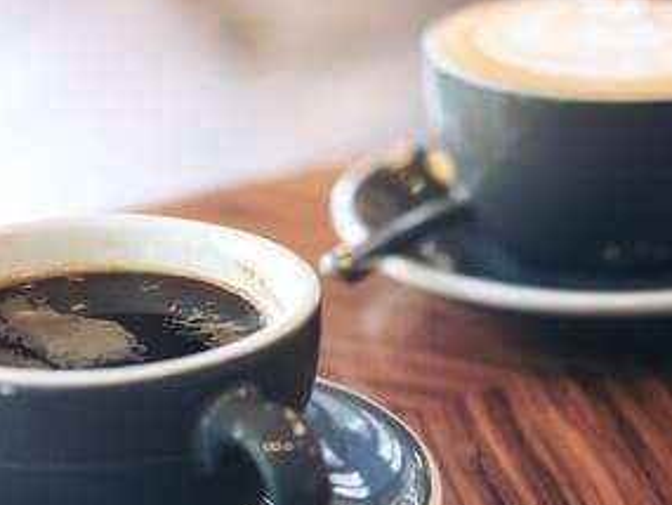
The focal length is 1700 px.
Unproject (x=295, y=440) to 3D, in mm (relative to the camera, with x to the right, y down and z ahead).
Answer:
(-8, 39, 357)

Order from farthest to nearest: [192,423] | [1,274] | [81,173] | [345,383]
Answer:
[81,173], [345,383], [1,274], [192,423]

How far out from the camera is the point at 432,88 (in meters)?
0.62

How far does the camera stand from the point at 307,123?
6.54 ft

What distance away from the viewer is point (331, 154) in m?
1.90

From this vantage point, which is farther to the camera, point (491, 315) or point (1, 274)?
point (491, 315)

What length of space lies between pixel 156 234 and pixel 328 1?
6.75 feet

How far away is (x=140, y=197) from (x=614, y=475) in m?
1.33

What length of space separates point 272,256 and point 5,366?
0.08m

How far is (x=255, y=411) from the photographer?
0.36 meters

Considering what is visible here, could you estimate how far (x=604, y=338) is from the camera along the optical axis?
1.92ft

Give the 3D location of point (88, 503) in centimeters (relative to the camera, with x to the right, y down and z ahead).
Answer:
(-5, 5, 37)

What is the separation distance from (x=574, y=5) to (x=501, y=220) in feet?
0.31

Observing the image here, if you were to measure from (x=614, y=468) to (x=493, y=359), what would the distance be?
0.08 meters

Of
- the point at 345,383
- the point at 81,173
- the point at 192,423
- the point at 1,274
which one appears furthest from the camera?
the point at 81,173

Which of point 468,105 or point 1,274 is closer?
point 1,274

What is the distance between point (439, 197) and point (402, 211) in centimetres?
2

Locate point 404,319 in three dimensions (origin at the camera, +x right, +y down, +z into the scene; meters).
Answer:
(0.02, 0.02, 0.60)

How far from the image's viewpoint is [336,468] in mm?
444

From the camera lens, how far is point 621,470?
493 mm

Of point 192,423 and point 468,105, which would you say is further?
point 468,105

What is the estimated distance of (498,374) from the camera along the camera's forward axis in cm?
56

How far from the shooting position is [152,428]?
36cm
